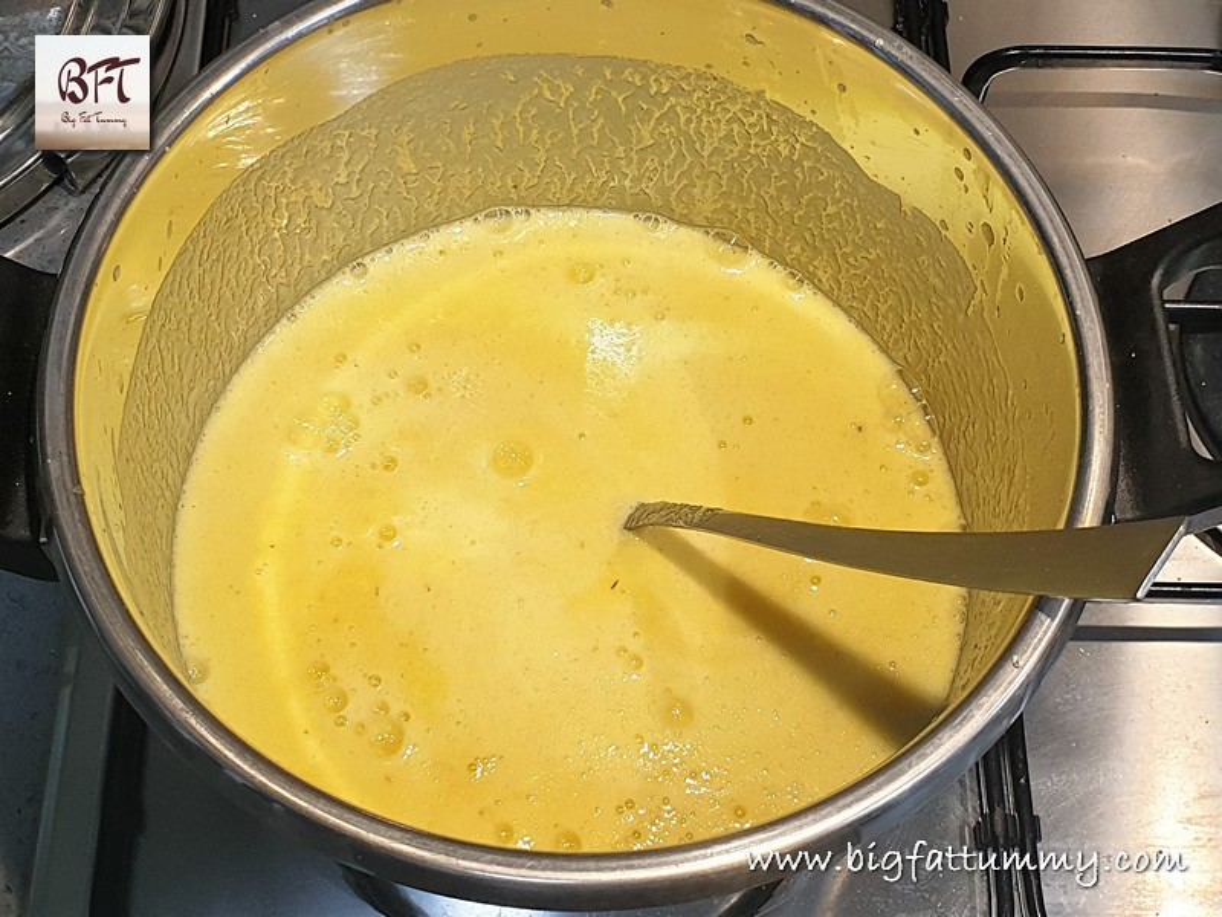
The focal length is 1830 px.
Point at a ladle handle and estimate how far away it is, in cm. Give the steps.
Location: (953, 554)
Edge pixels: (623, 526), (1160, 567)
Size in the image = √((1160 - 623)² + (567 - 526)²) = 539 px
Real size ≈ 11.4 cm
Depth = focal length · real size / size in the image = 1830 · 11.4 / 539 = 38.7 cm
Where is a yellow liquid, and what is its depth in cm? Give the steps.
Location: (518, 564)
Edge pixels: (182, 521), (958, 595)
Size in the image = √((958 - 182)² + (595 - 521)²) = 780 px
Real size ≈ 21.0 cm
Depth = focal length · real size / size in the image = 1830 · 21.0 / 780 = 49.3 cm
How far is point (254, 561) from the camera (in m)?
0.49
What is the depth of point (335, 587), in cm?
48.8
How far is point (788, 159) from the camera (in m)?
0.50
